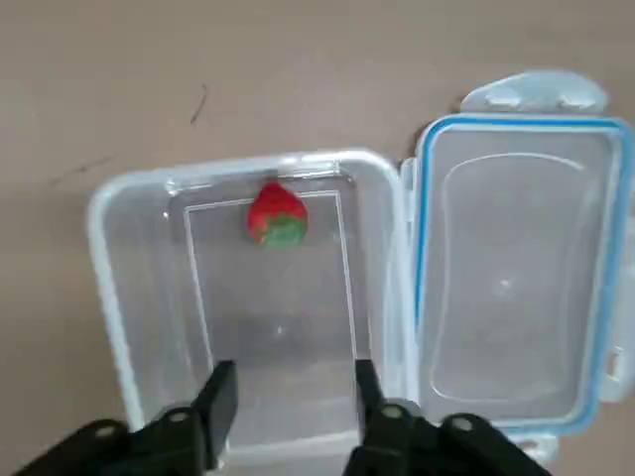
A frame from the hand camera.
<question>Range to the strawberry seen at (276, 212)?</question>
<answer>The depth is 7.4 in.</answer>
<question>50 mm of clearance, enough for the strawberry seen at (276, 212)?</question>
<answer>yes</answer>
